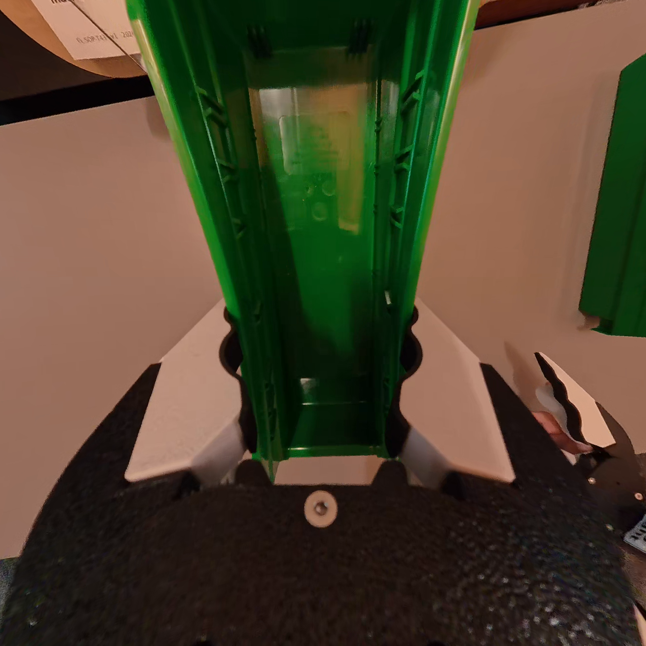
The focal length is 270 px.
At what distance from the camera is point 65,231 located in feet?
1.040

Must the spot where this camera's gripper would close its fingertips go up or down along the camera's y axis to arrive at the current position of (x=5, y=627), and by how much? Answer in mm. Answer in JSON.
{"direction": "down", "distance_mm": 59}

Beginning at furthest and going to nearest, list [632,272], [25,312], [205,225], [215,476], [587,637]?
1. [25,312]
2. [632,272]
3. [205,225]
4. [215,476]
5. [587,637]

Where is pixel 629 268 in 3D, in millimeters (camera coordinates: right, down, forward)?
(330, -58, 292)

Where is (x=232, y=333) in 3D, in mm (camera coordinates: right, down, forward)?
(-34, 4, 102)

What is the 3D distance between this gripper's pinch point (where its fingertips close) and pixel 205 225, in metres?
0.070

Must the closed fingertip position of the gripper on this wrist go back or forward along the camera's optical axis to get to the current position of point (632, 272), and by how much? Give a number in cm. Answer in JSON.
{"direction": "forward", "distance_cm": 13.7}

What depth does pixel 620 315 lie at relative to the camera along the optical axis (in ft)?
0.993

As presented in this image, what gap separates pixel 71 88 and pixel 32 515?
0.599 metres

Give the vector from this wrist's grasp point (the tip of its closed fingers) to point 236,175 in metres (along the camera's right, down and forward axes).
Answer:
(-0.041, -0.056, -0.024)

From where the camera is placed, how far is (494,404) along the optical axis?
7.5cm

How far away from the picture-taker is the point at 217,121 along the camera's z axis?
0.369 ft

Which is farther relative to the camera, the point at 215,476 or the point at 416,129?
the point at 416,129

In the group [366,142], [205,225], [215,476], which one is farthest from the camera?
[366,142]

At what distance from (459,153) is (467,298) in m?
0.169

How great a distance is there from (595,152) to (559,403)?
0.944 ft

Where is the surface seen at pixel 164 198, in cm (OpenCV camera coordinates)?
(-18.2, -14.3, 31.1)

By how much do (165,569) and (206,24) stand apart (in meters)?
0.170

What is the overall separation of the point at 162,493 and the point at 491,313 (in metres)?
0.400

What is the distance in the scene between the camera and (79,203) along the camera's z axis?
0.310 m

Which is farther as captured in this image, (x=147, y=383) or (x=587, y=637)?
(x=147, y=383)

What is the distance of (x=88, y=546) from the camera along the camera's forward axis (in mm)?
48

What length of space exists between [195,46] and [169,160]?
0.247 m

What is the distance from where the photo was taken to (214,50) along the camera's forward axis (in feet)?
0.373

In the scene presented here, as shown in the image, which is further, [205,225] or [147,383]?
[205,225]

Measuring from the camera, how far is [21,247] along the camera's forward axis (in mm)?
320

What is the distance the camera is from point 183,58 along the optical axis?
0.307 feet
